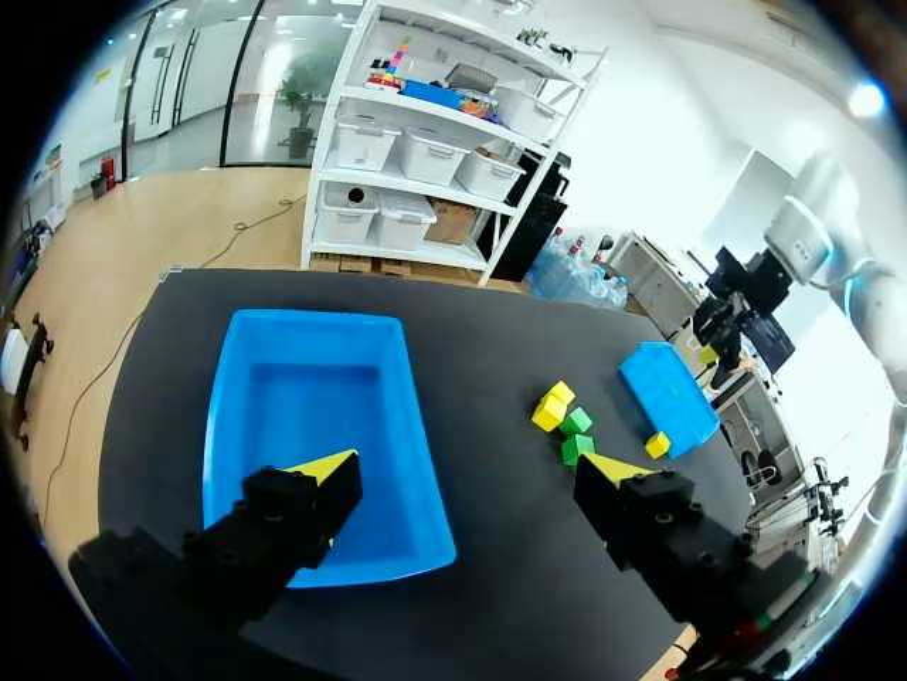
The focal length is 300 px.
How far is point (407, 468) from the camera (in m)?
0.231
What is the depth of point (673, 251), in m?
2.634
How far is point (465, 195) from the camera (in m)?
1.388
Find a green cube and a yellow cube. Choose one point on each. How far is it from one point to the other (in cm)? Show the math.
Green cube: pixel (581, 443), depth ≈ 33.3 cm
Yellow cube: pixel (549, 414), depth ≈ 35.3 cm
Offset in the image plane ≈ 5.2 cm
Depth offset = 35.3 − 33.3 = 2.0 cm
Total distance = √(offset in the image plane² + depth offset²) = √(5.2² + 2.0²) = 5.6 cm
